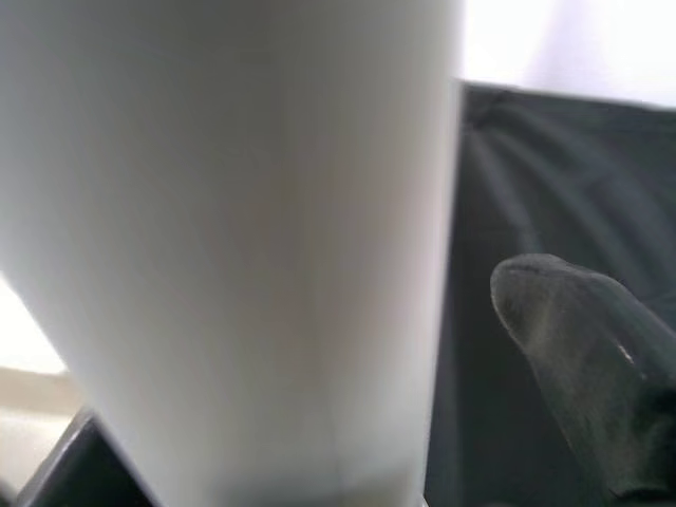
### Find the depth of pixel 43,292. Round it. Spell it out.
six centimetres

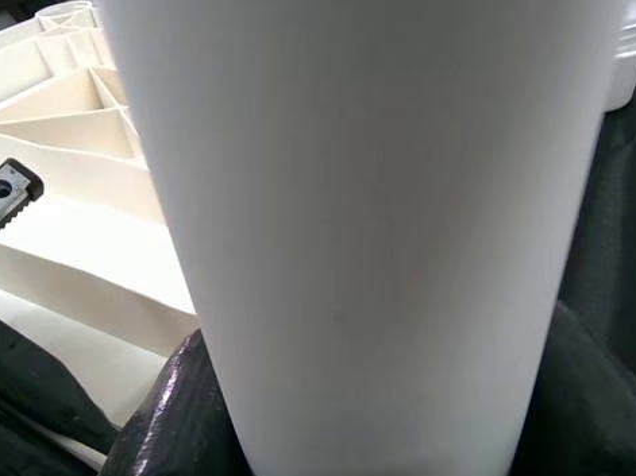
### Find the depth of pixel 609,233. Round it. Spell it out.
twenty-six centimetres

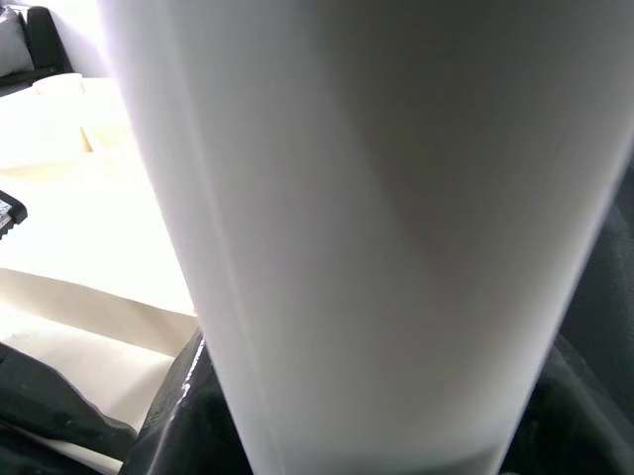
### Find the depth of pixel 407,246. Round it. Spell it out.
five centimetres

